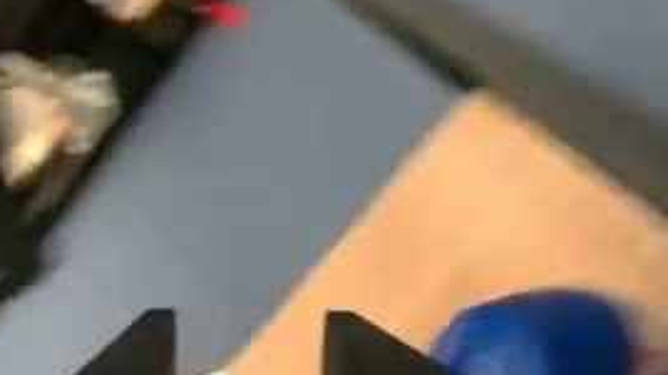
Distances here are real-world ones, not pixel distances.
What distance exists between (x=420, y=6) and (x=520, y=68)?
36 millimetres

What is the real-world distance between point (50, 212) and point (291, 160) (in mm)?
294

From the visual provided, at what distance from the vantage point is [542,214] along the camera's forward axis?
31.0cm

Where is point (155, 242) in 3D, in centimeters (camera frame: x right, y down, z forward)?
(-12.5, 3.8, 54.9)

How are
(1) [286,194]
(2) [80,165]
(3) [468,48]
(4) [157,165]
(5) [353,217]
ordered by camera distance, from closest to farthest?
1. (3) [468,48]
2. (5) [353,217]
3. (1) [286,194]
4. (4) [157,165]
5. (2) [80,165]

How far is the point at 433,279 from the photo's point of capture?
32.8cm

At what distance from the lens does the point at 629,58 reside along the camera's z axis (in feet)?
1.20

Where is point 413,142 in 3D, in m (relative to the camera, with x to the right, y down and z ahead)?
(0.038, -0.023, 0.427)

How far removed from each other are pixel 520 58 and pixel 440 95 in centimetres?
26.6

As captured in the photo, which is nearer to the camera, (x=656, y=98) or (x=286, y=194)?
(x=656, y=98)

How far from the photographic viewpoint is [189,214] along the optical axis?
0.54m

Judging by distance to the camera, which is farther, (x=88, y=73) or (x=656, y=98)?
(x=88, y=73)

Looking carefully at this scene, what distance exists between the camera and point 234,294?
469mm

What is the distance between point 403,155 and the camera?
1.403 feet

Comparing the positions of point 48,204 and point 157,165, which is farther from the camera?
point 48,204

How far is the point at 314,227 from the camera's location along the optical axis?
1.473 ft

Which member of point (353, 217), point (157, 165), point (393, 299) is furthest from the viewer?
point (157, 165)

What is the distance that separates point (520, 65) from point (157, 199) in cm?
44.1

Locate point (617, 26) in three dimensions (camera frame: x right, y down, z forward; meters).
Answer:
(0.119, -0.070, 0.378)

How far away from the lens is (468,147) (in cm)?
34.6

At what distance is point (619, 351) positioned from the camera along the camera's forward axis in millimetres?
192

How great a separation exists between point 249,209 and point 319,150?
0.191 feet

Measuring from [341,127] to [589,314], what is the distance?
0.29 m
